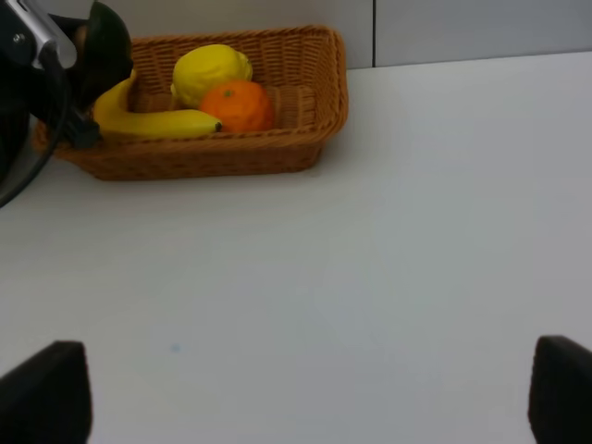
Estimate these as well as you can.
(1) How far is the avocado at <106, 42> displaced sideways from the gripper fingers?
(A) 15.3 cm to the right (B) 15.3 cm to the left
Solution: B
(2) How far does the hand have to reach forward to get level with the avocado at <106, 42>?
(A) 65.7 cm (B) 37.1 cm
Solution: B
